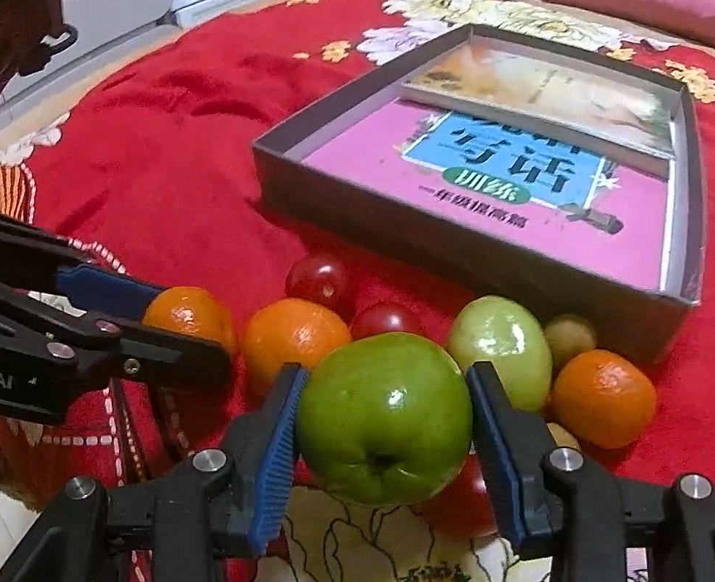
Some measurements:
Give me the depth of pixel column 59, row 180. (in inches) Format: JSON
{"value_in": 11.1}
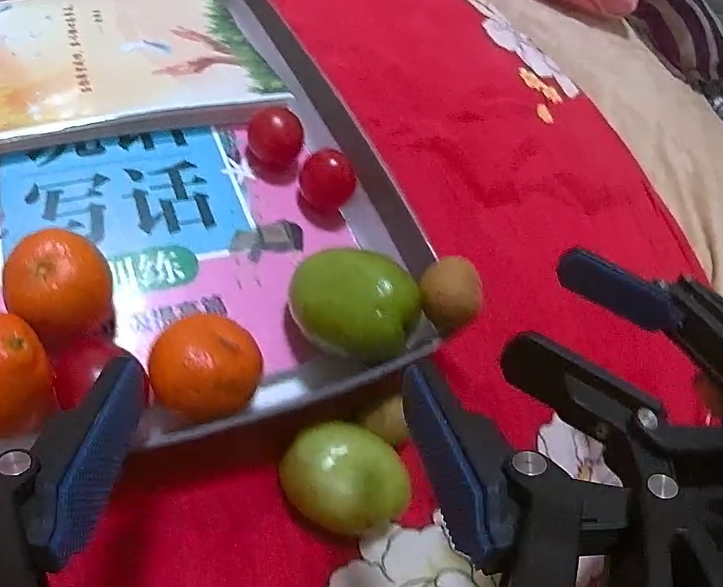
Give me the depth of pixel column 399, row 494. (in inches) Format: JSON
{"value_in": 6.6}
